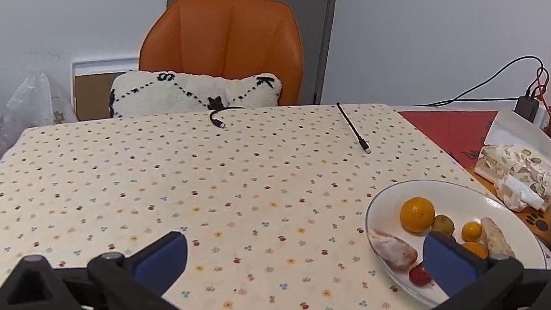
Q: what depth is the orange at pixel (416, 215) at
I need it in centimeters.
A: 36.9 centimeters.
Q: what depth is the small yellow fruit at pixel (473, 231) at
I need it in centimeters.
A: 36.7 centimeters.
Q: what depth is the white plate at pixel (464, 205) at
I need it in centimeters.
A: 40.7 centimeters.
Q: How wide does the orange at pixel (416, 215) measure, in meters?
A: 0.038 meters.
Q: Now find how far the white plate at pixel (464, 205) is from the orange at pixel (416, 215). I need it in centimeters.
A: 8.5 centimeters.
